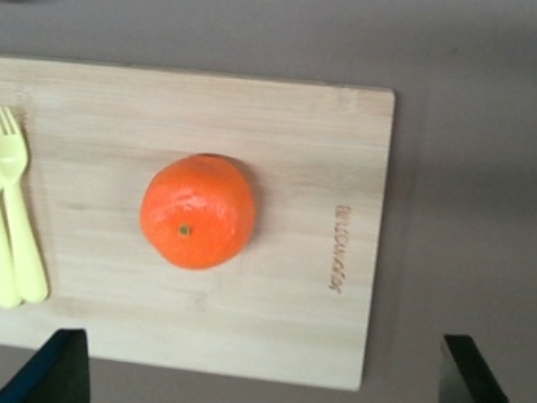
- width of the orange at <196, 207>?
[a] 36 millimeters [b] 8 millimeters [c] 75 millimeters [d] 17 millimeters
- [c] 75 millimeters
